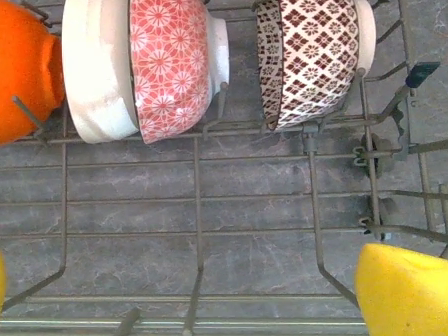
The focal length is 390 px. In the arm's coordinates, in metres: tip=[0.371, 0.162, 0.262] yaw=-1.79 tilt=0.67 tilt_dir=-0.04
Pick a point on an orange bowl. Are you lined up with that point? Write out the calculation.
Orange bowl: at (1, 54)
Where the gripper would land if lowered straight down: (219, 216)
Offset right in the image ≈ -0.134 m
Offset up in the image ≈ 0.106 m
Image right, in the arm's axes = (cos(yaw), sin(yaw)) = (cos(-1.79), sin(-1.79)) = (-0.217, -0.976)
Image up, in the arm's axes = (-sin(yaw), cos(yaw)) = (0.976, -0.217)
Move = offset right * image right + offset up * image up = -0.134 * (-0.217, -0.976) + 0.106 * (0.976, -0.217) = (0.133, 0.108) m
New position = tip + move = (0.371, 0.162) + (0.133, 0.108) = (0.504, 0.270) m
Length of the move = sqrt(0.133^2 + 0.108^2) = 0.171 m
Lined up (within 0.02 m)? 0.171 >= 0.02, so no
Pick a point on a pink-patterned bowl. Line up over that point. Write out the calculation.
Pink-patterned bowl: at (168, 22)
Where the gripper would land if lowered straight down: (219, 216)
Offset right in the image ≈ -0.021 m
Offset up in the image ≈ 0.113 m
Image right, in the arm's axes = (cos(yaw), sin(yaw)) = (cos(-1.79), sin(-1.79)) = (-0.217, -0.976)
Image up, in the arm's axes = (-sin(yaw), cos(yaw)) = (0.976, -0.217)
Move = offset right * image right + offset up * image up = -0.021 * (-0.217, -0.976) + 0.113 * (0.976, -0.217) = (0.115, -0.004) m
New position = tip + move = (0.371, 0.162) + (0.115, -0.004) = (0.486, 0.158) m
Length of the move = sqrt(0.115^2 + (-0.004)^2) = 0.115 m
Lined up already (within 0.02 m)? 0.115 >= 0.02, so no
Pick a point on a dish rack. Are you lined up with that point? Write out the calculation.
Dish rack: at (117, 270)
Where the gripper would land if lowered straight down: (219, 216)
Offset right in the image ≈ -0.087 m
Offset up in the image ≈ -0.046 m
Image right, in the arm's axes = (cos(yaw), sin(yaw)) = (cos(-1.79), sin(-1.79)) = (-0.217, -0.976)
Image up, in the arm's axes = (-sin(yaw), cos(yaw)) = (0.976, -0.217)
Move = offset right * image right + offset up * image up = -0.087 * (-0.217, -0.976) + (-0.046) * (0.976, -0.217) = (-0.026, 0.095) m
New position = tip + move = (0.371, 0.162) + (-0.026, 0.095) = (0.345, 0.257) m
Length of the move = sqrt((-0.026)^2 + 0.095^2) = 0.098 m
Lined up (within 0.02 m)? 0.098 >= 0.02, so no
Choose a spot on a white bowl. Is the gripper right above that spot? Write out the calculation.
White bowl: at (97, 77)
Where the gripper would land if lowered straight down: (219, 216)
Offset right in the image ≈ -0.065 m
Offset up in the image ≈ 0.085 m
Image right, in the arm's axes = (cos(yaw), sin(yaw)) = (cos(-1.79), sin(-1.79)) = (-0.217, -0.976)
Image up, in the arm's axes = (-sin(yaw), cos(yaw)) = (0.976, -0.217)
Move = offset right * image right + offset up * image up = -0.065 * (-0.217, -0.976) + 0.085 * (0.976, -0.217) = (0.097, 0.045) m
New position = tip + move = (0.371, 0.162) + (0.097, 0.045) = (0.468, 0.207) m
Length of the move = sqrt(0.097^2 + 0.045^2) = 0.107 m
Lined up (within 0.02 m)? 0.107 >= 0.02, so no
